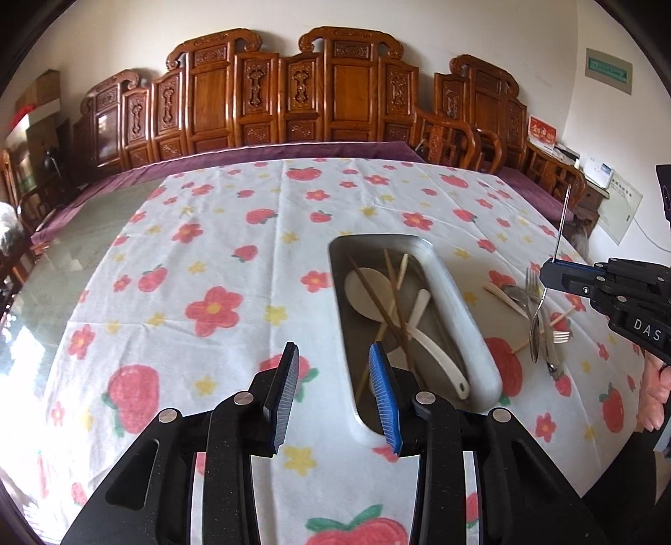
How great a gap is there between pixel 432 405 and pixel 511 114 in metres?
1.808

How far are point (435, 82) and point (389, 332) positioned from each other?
4.673ft

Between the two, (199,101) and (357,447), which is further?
(199,101)

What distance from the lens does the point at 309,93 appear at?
3.226ft

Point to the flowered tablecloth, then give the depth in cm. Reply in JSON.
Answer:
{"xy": [218, 251], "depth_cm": 33.8}

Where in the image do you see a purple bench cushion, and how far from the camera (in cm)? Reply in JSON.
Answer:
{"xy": [260, 153], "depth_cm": 97.3}

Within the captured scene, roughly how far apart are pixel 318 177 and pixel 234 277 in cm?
32.2

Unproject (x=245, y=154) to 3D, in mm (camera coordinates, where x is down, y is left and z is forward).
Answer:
(-565, 386, 964)

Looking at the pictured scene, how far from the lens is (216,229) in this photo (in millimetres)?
375

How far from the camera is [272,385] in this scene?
8.7 centimetres

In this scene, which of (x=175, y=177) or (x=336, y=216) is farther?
(x=175, y=177)

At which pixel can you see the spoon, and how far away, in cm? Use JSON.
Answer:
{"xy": [536, 331], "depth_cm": 26.0}

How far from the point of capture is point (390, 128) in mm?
1114

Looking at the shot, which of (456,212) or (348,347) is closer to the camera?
(348,347)

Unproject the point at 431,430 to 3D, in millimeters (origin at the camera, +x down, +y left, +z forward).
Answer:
(42, -28, 62)

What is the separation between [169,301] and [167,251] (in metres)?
0.112

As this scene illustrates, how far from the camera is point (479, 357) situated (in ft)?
0.637

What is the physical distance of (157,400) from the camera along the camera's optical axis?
186 mm

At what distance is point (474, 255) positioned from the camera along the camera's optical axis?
14.26 inches

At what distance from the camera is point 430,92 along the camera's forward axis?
1.039 meters

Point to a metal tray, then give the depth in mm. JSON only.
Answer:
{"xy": [461, 310], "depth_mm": 222}
